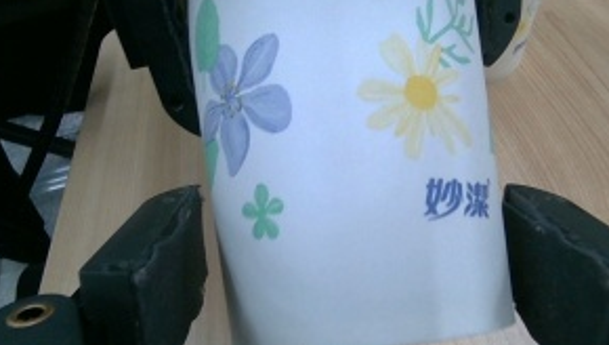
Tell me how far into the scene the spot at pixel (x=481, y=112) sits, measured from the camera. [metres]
0.082
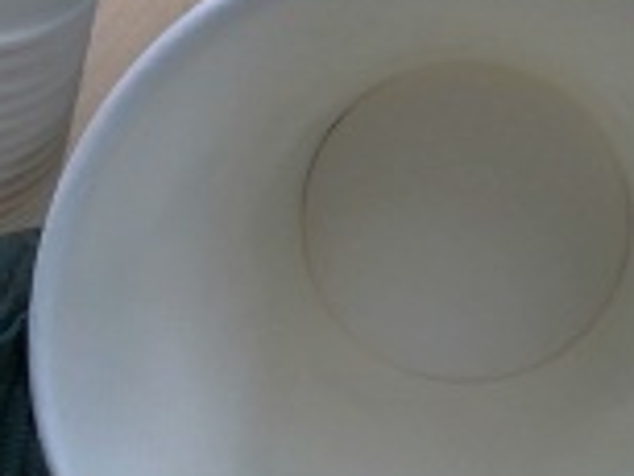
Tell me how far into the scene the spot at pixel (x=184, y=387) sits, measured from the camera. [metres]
0.095
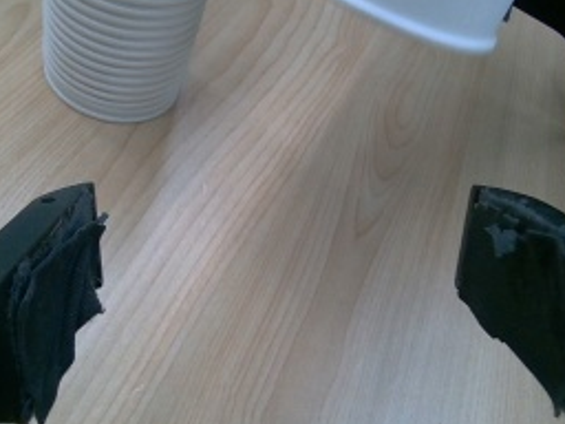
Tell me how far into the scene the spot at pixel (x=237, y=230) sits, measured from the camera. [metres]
0.227
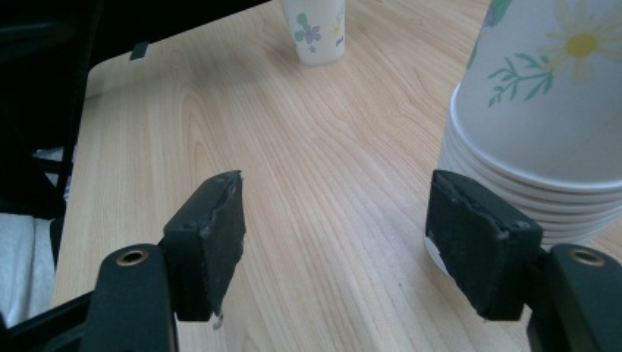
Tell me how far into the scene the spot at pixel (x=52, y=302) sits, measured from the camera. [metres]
0.223
